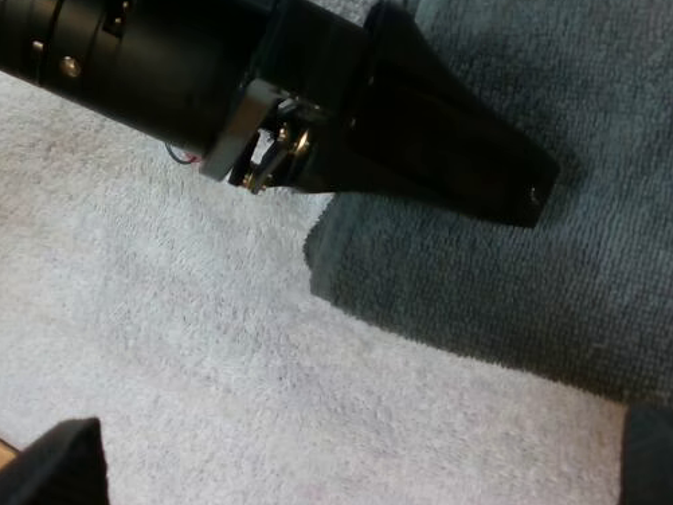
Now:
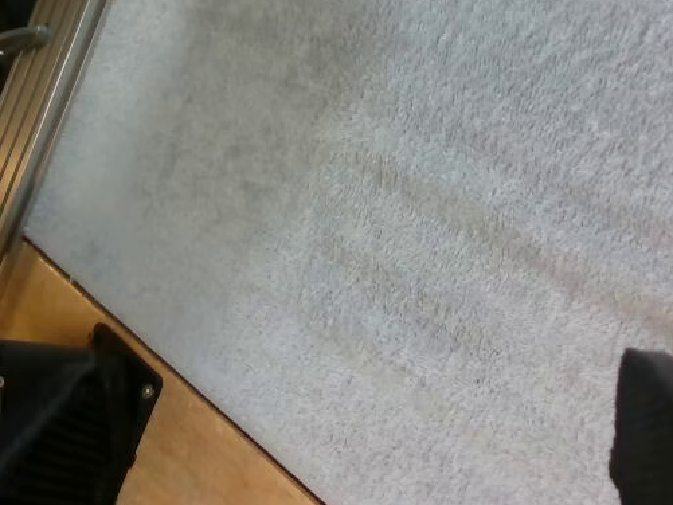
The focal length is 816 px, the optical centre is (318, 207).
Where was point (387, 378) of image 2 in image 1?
[191, 393]
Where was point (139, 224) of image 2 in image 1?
out of view
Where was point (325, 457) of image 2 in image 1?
[138, 485]
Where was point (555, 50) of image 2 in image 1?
hidden
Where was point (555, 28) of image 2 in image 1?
hidden
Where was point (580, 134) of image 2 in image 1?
hidden
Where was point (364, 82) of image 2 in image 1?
hidden
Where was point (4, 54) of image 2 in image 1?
out of view
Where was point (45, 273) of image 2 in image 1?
out of view
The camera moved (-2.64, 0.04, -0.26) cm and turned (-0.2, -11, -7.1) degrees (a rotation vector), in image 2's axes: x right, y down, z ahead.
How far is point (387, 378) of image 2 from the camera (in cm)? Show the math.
Same point in image 1: (191, 393)
Lens distortion: small
Without the rotation = (191, 393) rotated by (0.2, 11, 7.1) degrees = (327, 380)
Disparity in x = 327 - 387 = -60 px
Pixels from centre = 327 - 318 = 9 px
Depth = (focal length * move right - pixels from centre * move ahead) / disparity = (816 * (-2.64) - 9 * (-0.26)) / (-60) = (-2154.24 - (-2.34)) / (-60) = -2151.9 / (-60) = 35.9 cm
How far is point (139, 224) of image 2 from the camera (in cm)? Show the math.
Same point in image 1: out of view, so can't triangulate
Estimated depth: about 52.5 cm
